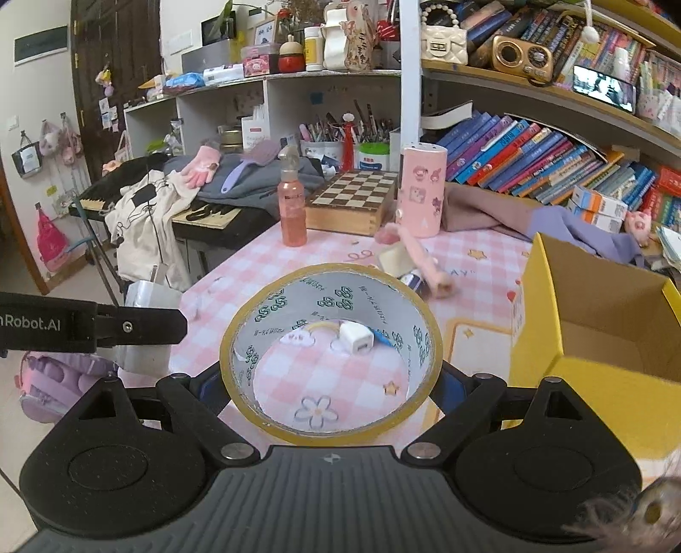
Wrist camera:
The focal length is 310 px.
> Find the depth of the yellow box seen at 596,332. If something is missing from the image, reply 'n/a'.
roughly 34.0 cm
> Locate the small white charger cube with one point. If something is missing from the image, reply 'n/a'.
356,338
